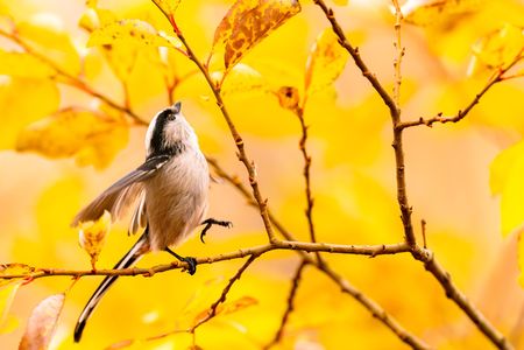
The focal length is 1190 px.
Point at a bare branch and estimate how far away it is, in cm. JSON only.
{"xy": [224, 293], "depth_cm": 58.2}
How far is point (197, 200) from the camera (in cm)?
69.5
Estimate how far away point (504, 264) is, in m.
0.916
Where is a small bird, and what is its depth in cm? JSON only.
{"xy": [156, 197], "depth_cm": 69.7}
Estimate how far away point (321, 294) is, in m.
0.783
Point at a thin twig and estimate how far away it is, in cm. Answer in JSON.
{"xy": [233, 131], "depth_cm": 55.1}
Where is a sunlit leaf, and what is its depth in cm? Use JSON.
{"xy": [76, 137], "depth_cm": 70.3}
